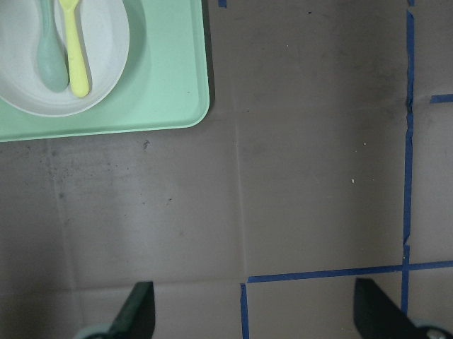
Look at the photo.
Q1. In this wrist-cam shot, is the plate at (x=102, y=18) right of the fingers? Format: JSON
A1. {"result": false}

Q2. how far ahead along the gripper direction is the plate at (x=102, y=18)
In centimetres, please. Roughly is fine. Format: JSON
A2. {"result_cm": 27}

